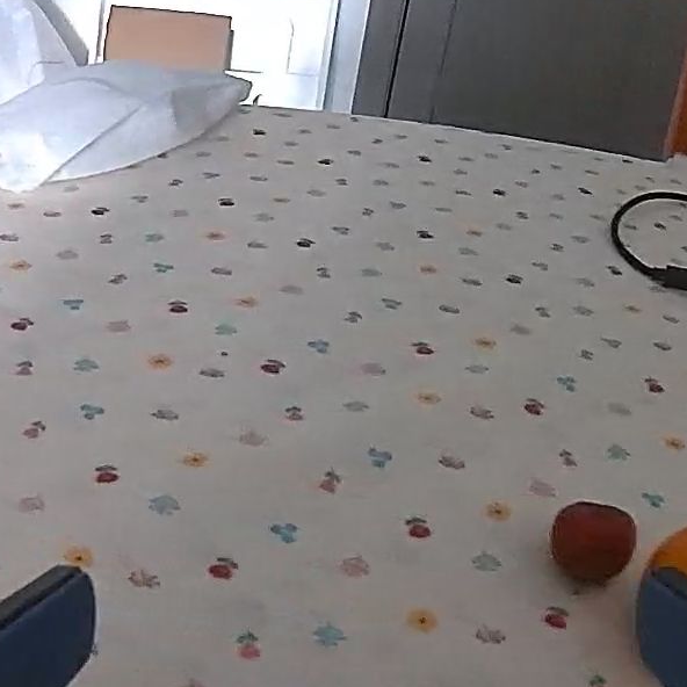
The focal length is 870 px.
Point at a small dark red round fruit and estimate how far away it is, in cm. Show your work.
Pixel: (590, 540)
Edges: (587, 581), (598, 503)
Size in pixels = √((598 - 587)² + (581 - 503)²) = 79 px
Actual size ≈ 2.2 cm
Distance from the camera = focal length × actual size / size in pixels = 870 × 2.2 / 79 = 24.2 cm
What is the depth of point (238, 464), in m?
0.25
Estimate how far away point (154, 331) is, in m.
0.29
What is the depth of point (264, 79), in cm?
165.6
